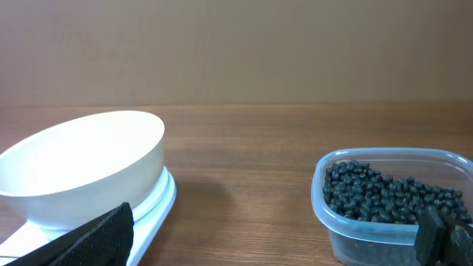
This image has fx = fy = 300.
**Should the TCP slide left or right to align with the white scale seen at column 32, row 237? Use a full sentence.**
Measured against the claw, the white scale seen at column 32, row 237 lies left.

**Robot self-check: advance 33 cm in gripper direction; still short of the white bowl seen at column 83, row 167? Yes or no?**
no

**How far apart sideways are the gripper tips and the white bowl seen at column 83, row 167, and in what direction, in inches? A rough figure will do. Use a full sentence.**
Compared with the fingertips, the white bowl seen at column 83, row 167 sits off to the side by 10 in to the left.

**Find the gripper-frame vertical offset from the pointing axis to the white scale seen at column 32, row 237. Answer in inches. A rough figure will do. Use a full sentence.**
In the gripper's own frame, the vertical correction needed to align with the white scale seen at column 32, row 237 is 7 in down.

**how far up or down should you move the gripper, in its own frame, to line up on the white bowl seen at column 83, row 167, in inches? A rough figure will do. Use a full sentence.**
The TCP, moving up or down in gripper coordinates to center on the white bowl seen at column 83, row 167, needs to go 6 in down.

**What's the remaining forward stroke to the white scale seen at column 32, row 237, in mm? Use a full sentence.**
Ignoring sideways offset, the white scale seen at column 32, row 237 is ahead of the fingertips along the tool axis by 159 mm.

